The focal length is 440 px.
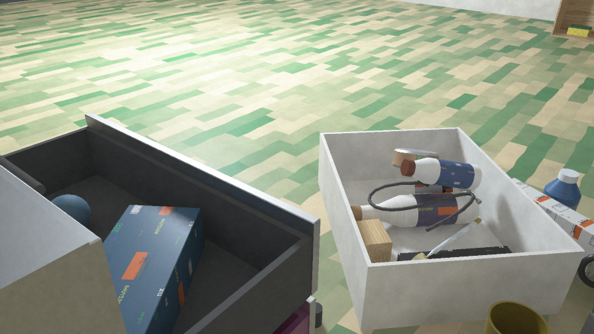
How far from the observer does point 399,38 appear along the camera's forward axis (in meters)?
2.096

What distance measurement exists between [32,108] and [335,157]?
0.967 meters

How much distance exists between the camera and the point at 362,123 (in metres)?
1.245

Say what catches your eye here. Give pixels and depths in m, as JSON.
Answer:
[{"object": "pen", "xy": [455, 236], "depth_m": 0.713}, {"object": "bottle", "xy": [443, 173], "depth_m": 0.765}, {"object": "battery", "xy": [431, 189], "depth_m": 0.847}]

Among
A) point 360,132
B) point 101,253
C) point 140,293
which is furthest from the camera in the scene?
point 360,132

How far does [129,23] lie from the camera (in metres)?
2.336

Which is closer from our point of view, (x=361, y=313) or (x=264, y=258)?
(x=264, y=258)

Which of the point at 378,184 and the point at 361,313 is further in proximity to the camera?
the point at 378,184

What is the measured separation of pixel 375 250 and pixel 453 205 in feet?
0.613

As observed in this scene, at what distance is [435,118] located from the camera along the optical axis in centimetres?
127.7

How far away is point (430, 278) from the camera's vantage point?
59.0 cm

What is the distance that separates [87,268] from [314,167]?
79.9 centimetres

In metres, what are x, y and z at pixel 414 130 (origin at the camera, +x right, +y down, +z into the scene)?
(0.247, -0.077, 0.926)

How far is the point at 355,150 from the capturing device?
0.934m

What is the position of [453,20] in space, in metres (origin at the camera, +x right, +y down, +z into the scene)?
(0.873, -0.814, 2.460)

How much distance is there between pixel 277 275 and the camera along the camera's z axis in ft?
1.444

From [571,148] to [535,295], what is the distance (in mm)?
647

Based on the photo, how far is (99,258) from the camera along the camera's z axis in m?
0.262
